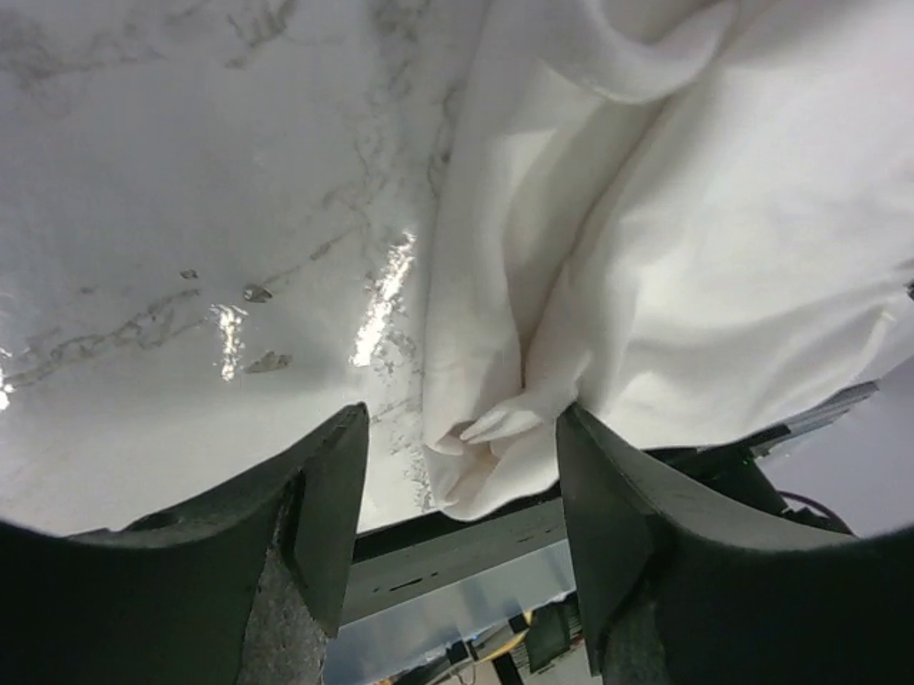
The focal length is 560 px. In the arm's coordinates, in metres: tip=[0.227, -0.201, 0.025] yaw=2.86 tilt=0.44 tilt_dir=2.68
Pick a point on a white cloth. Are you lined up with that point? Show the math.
White cloth: pixel (687, 264)
Spot straight below the gripper: (441, 380)
Error right in the picture ~ 0.071 m
Error up in the picture ~ 0.021 m
Picture right, in the arm's axes = (cos(yaw), sin(yaw)) = (cos(2.86), sin(2.86)) = (-0.961, 0.278)
Picture up, in the arm's axes = (-sin(yaw), cos(yaw)) = (-0.278, -0.961)
Move = error right * picture right + error up * picture up = 0.071 * (-0.961, 0.278) + 0.021 * (-0.278, -0.961) = (-0.074, 0.000) m
Goal = tip + move = (0.227, -0.201) + (-0.074, 0.000) = (0.153, -0.201) m
Distance to move = sqrt((-0.074)**2 + 0.000**2) = 0.074 m
Lined up (within 0.02 m)? 0.074 >= 0.02, so no
